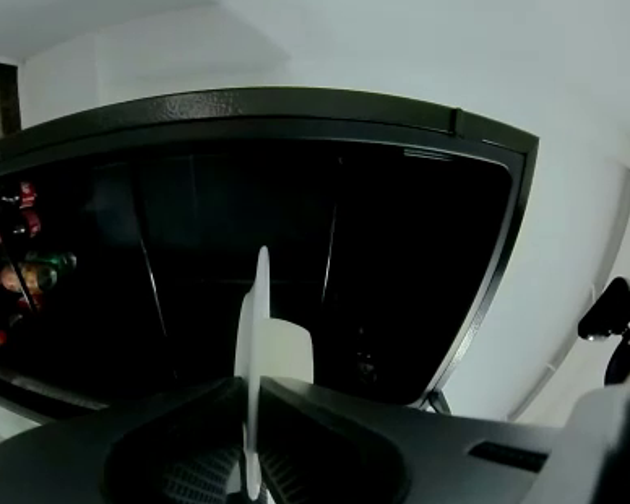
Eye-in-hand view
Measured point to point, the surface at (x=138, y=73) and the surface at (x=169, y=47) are 0.097 metres apart.
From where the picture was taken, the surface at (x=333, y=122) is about 0.158 metres away.
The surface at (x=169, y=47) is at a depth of 0.406 metres.
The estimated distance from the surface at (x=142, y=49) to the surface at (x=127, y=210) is 0.401 metres.
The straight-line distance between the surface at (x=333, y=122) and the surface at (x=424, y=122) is 0.068 metres.
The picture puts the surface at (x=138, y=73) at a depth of 0.408 metres.
